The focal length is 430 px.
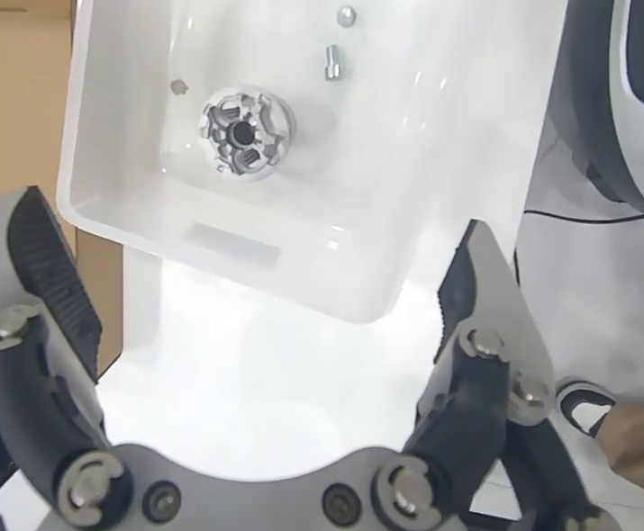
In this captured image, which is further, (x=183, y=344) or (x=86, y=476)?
(x=183, y=344)

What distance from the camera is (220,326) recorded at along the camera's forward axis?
35.8cm

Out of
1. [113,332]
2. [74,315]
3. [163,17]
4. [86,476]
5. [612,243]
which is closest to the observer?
[86,476]

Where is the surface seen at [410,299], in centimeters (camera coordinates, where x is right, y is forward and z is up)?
(6.2, 33.8, -2.3)

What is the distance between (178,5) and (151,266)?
0.202 metres

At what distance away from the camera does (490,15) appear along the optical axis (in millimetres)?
260

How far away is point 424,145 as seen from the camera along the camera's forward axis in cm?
29.3

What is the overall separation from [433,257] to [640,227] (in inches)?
32.10

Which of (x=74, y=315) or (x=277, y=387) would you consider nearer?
(x=74, y=315)

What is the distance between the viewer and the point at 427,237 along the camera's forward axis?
31.8cm

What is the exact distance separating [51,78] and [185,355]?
257mm

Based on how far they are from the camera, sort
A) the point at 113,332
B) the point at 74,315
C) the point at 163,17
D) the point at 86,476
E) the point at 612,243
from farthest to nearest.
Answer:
the point at 612,243
the point at 113,332
the point at 163,17
the point at 74,315
the point at 86,476

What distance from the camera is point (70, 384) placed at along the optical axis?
0.261ft

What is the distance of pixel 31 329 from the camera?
78mm

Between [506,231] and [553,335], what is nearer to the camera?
[506,231]

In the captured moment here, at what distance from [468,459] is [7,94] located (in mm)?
391

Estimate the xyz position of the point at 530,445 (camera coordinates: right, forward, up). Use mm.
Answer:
(38, 92, -33)

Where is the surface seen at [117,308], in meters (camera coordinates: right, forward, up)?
(-0.176, 0.357, -0.040)

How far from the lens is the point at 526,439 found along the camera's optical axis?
9.2 cm

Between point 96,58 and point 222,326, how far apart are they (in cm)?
22.6

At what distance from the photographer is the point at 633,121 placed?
20.45 inches

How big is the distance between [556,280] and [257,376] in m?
0.851

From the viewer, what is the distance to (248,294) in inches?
13.53
